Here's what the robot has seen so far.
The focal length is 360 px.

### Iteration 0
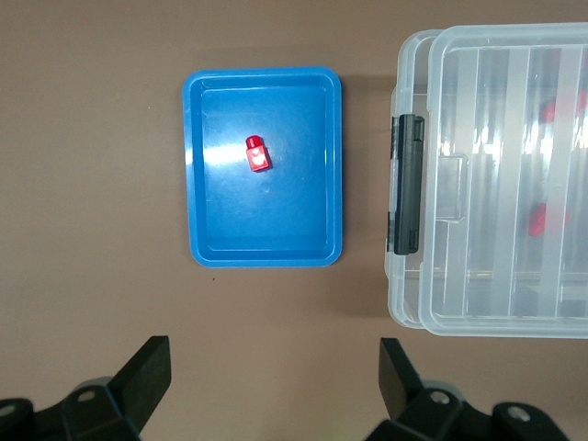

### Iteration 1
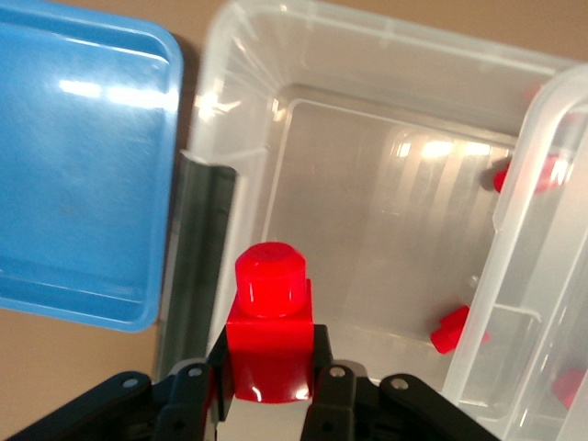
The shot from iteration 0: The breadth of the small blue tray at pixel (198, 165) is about 10 inches.
